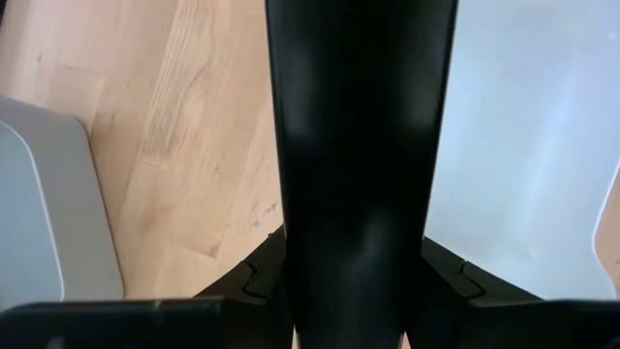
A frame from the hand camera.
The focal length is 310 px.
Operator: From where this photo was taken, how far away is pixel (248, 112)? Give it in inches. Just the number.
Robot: 10
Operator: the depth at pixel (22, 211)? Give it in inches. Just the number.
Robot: 11
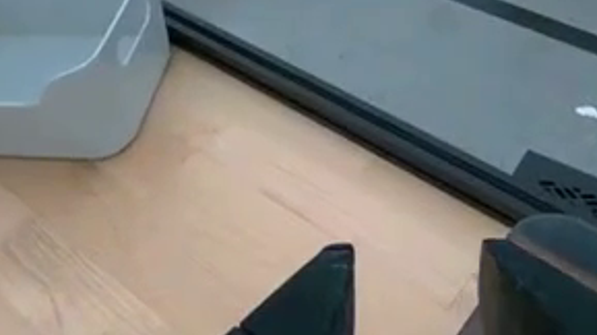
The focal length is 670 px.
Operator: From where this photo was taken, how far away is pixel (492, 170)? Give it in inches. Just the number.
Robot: 15
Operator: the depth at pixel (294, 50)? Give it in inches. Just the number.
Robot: 71
